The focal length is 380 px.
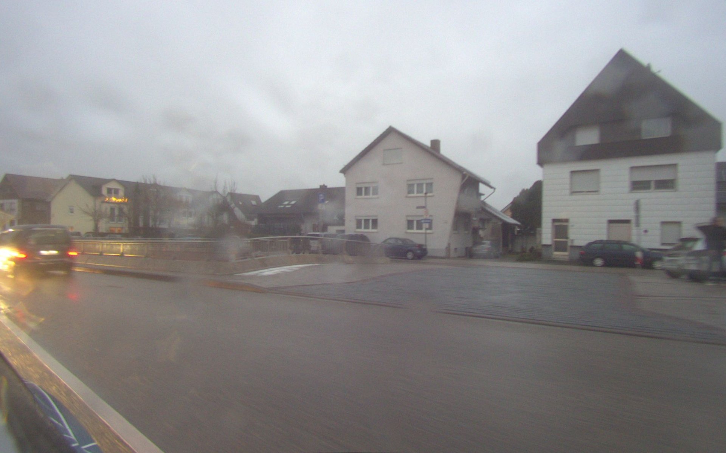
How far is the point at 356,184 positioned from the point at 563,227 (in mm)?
15979

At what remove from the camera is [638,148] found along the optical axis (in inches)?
869

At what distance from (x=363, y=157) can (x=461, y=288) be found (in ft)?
80.5

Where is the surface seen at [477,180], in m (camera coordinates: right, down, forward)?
(9.77, -3.54, 30.78)

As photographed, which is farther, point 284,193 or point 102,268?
point 284,193

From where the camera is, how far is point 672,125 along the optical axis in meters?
21.5

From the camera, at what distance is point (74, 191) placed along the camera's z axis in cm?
5398

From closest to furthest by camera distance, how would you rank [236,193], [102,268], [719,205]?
[102,268], [719,205], [236,193]

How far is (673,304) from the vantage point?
6.62m

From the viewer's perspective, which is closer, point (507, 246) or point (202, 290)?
point (202, 290)

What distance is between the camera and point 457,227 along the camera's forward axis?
30958mm

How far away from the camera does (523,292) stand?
796 centimetres

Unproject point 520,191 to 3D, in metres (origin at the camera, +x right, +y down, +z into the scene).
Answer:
(23.31, -4.66, 54.01)

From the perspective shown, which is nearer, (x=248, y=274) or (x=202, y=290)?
(x=202, y=290)

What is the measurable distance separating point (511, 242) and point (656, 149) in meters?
26.0

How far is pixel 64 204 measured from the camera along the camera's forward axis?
5498 centimetres

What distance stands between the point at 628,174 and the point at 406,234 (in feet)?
48.4

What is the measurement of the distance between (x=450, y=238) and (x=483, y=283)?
19778mm

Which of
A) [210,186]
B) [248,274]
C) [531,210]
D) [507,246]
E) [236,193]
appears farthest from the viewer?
[531,210]

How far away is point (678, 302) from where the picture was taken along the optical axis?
267 inches

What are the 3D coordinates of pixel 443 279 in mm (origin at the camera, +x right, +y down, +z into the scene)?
(2294, 1404, 10038)

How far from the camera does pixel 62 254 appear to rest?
12368mm

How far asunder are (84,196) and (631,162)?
205 ft
